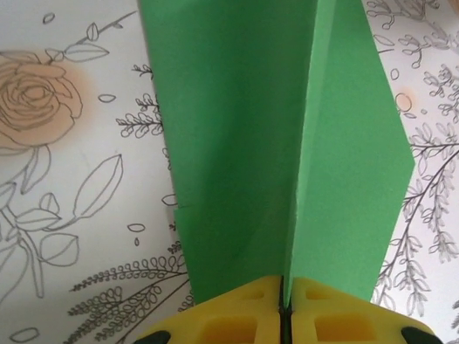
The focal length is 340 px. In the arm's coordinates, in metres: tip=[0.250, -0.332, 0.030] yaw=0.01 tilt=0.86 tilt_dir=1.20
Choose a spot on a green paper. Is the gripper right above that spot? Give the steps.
Green paper: at (239, 30)
Where the gripper would land: (267, 291)
Error right in the image ≈ -0.012 m
Error up in the image ≈ 0.091 m
Image right, in the arm's axes = (cos(yaw), sin(yaw)) = (cos(0.01), sin(0.01)) = (1.000, 0.010)
Image up, in the arm's axes = (-sin(yaw), cos(yaw)) = (-0.010, 1.000)
Move = error right × image right + error up × image up = -0.012 × (1.000, 0.010) + 0.091 × (-0.010, 1.000) = (-0.013, 0.091) m
Target = tip + move = (0.250, -0.332) + (-0.013, 0.091) = (0.237, -0.241) m
Distance to move = √((-0.013)² + 0.091²) = 0.092 m
Lined up (within 0.02 m)? 0.092 ≥ 0.02, so no
